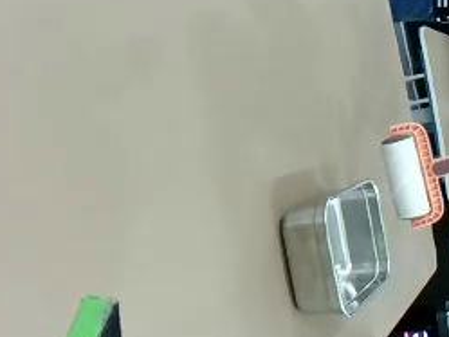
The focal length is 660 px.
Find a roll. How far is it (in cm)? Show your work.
Location: (399, 150)
Endpoints: (397, 135), (416, 216)
Size in pixels = sqrt((416 - 397)**2 + (216 - 135)**2) = 83 px
True size ~ 10.5 cm
Distance from the camera = focal length * true size / size in pixels = 660 * 10.5 / 83 = 83.5 cm
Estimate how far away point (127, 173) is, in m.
0.452
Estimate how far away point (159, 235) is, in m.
0.474
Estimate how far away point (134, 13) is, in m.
0.494
